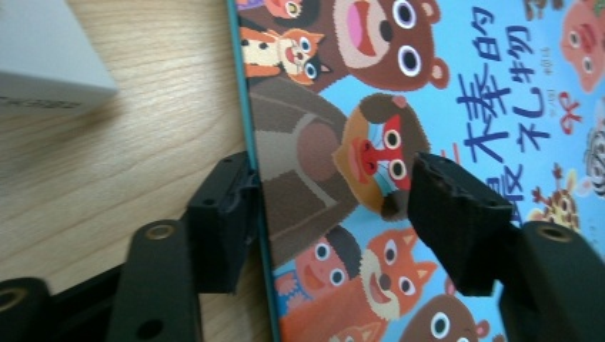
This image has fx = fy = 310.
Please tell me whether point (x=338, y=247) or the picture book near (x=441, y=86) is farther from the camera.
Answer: picture book near (x=441, y=86)
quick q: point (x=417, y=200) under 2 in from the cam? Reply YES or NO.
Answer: NO.
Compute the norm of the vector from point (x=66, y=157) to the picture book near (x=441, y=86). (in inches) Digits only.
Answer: 5.3
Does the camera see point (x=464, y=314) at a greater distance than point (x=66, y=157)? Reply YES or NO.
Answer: YES.
